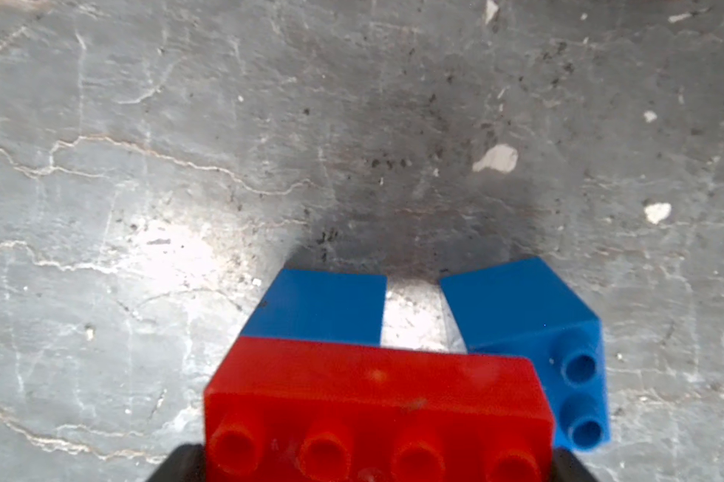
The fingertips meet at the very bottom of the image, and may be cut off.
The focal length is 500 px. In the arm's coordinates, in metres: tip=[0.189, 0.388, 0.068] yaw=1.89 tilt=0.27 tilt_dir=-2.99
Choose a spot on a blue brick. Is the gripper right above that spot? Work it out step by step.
Blue brick: pixel (323, 306)
Spot straight below the gripper: (382, 469)
Gap right in the image ≈ -0.014 m
Gap up in the image ≈ 0.015 m
Image right, in the arm's axes = (cos(yaw), sin(yaw)) = (cos(1.89), sin(1.89)) = (-0.314, 0.949)
Image up, in the arm's axes = (-sin(yaw), cos(yaw)) = (-0.949, -0.314)
Move = gap right × image right + gap up × image up = -0.014 × (-0.314, 0.949) + 0.015 × (-0.949, -0.314) = (-0.010, -0.018) m
Goal = tip + move = (0.189, 0.388) + (-0.010, -0.018) = (0.179, 0.370) m
Distance to move = √((-0.010)² + (-0.018)²) = 0.021 m
Lined up (within 0.02 m)? 0.021 ≥ 0.02, so no
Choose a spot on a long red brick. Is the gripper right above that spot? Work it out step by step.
Long red brick: pixel (375, 405)
Spot straight below the gripper: (382, 469)
Gap right in the image ≈ -0.002 m
Gap up in the image ≈ 0.019 m
Image right, in the arm's axes = (cos(yaw), sin(yaw)) = (cos(1.89), sin(1.89)) = (-0.314, 0.949)
Image up, in the arm's axes = (-sin(yaw), cos(yaw)) = (-0.949, -0.314)
Move = gap right × image right + gap up × image up = -0.002 × (-0.314, 0.949) + 0.019 × (-0.949, -0.314) = (-0.017, -0.008) m
Goal = tip + move = (0.189, 0.388) + (-0.017, -0.008) = (0.172, 0.380) m
Distance to move = √((-0.017)² + (-0.008)²) = 0.019 m
Lined up (within 0.02 m)? 0.019 < 0.02, so yes
